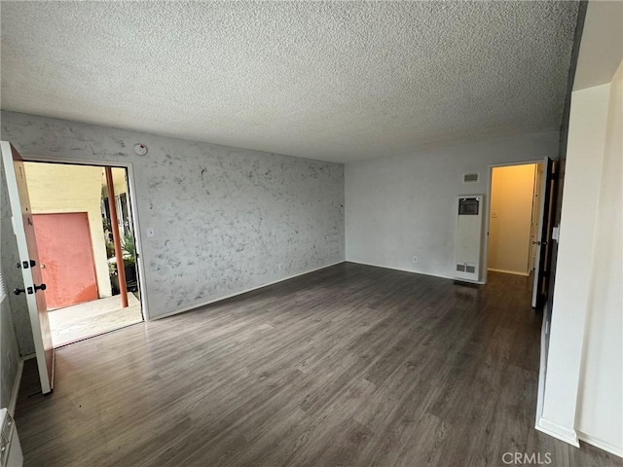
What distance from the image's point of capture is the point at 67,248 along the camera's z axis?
4.88 meters

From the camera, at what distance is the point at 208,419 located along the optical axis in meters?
1.83

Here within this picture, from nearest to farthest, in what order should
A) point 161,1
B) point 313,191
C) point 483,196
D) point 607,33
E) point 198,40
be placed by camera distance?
point 607,33 → point 161,1 → point 198,40 → point 483,196 → point 313,191

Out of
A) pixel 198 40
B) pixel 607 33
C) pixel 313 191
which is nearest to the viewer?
pixel 607 33

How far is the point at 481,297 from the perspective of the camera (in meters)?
3.95

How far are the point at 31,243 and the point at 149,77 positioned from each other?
179 centimetres

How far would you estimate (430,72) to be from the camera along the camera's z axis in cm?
190

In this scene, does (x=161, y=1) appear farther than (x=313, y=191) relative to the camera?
No

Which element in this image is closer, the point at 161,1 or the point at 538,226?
the point at 161,1

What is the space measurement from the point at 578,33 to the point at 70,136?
423cm

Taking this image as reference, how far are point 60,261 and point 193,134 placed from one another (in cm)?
387

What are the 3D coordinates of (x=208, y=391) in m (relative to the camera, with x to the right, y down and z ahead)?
(-0.85, 1.31, 2.12)

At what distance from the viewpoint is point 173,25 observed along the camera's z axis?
134 cm

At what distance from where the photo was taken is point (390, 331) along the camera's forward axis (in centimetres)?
300

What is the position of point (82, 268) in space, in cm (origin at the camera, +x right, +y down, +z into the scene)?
(-447, 67, 499)

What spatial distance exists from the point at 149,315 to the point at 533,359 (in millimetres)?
4391

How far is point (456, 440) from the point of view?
1623 mm

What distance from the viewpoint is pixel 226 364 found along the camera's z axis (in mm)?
2473

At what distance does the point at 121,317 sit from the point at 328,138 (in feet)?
13.1

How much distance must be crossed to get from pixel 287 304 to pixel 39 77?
3409mm

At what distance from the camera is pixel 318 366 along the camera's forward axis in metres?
2.40

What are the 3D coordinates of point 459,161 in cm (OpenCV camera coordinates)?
(266, -130, 459)

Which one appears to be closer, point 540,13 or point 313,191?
point 540,13
